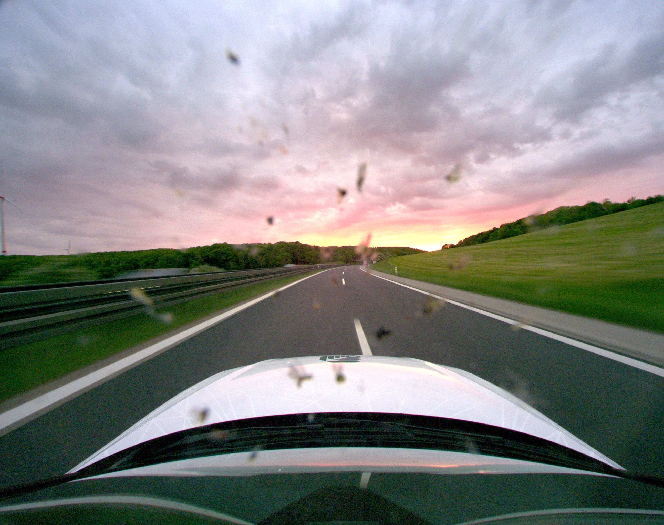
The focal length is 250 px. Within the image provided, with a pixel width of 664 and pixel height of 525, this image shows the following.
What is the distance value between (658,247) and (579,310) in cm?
2971

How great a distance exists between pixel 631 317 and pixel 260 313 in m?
9.47

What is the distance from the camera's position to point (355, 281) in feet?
69.6

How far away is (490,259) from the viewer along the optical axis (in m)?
41.5

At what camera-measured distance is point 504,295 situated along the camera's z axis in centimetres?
1030

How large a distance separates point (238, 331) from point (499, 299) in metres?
9.53

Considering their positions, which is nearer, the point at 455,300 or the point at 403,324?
the point at 403,324

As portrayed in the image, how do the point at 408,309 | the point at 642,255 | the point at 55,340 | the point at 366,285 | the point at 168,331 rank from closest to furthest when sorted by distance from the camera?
the point at 55,340
the point at 168,331
the point at 408,309
the point at 366,285
the point at 642,255

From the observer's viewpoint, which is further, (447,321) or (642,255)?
(642,255)

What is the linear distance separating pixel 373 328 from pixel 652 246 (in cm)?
3773

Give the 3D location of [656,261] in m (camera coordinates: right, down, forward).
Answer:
(22.73, 0.01, 17.64)

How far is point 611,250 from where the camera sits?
90.9 ft

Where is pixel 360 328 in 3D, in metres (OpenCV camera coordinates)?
(0.54, 1.54, 5.74)

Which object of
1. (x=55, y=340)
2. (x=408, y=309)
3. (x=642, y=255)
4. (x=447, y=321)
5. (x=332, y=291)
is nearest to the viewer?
(x=55, y=340)

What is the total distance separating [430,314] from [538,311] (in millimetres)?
3325

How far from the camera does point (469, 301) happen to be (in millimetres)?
9406

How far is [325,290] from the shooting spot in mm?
13745

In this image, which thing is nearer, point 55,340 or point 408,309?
point 55,340

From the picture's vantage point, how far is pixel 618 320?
19.9 ft

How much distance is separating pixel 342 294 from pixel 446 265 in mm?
34670

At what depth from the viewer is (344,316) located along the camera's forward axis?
23.3ft

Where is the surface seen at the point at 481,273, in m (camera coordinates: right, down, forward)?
(14.50, 1.24, 24.79)

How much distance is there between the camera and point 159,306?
5952mm
